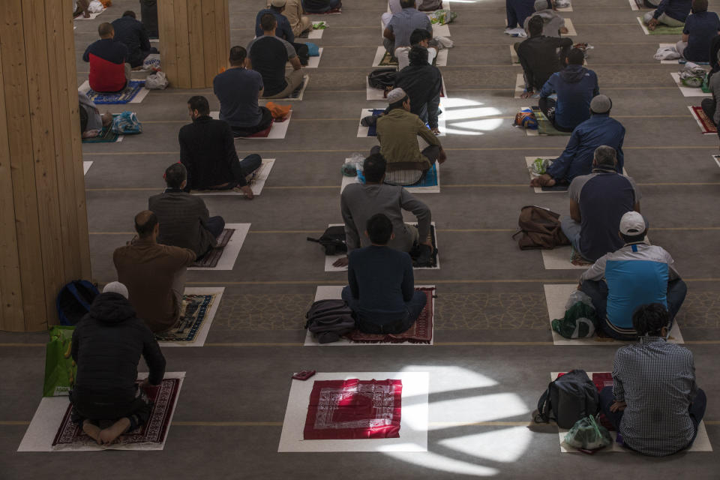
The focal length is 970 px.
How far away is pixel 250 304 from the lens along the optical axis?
763 centimetres

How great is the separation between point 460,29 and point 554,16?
2.36 meters

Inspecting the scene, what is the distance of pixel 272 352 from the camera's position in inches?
273

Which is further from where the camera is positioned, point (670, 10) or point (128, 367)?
point (670, 10)

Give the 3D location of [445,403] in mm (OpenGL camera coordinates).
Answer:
(550, -1053, -6293)

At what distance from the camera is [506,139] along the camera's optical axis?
10.8 m

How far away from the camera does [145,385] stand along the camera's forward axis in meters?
6.50

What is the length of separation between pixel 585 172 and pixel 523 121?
1.97m

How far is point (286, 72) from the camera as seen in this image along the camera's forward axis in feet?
42.9

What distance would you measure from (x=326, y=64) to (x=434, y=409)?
830 centimetres

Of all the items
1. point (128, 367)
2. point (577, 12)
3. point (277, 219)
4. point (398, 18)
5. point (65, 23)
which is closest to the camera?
point (128, 367)

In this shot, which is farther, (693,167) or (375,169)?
(693,167)

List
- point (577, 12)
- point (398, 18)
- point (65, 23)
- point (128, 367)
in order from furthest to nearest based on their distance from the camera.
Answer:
point (577, 12), point (398, 18), point (65, 23), point (128, 367)

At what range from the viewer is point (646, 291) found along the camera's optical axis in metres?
6.46

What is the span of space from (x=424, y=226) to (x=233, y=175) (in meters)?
2.47

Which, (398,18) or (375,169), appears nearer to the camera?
(375,169)

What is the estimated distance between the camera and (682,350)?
5480mm

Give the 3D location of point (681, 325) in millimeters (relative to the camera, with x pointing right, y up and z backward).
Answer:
(2340, -625, -7098)

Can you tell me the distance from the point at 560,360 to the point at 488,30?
9265 millimetres

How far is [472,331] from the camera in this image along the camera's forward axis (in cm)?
713

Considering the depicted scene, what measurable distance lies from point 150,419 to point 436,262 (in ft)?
9.65

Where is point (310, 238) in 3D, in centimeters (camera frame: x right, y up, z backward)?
(-43, 2, -862)

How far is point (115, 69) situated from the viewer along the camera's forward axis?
40.9 feet
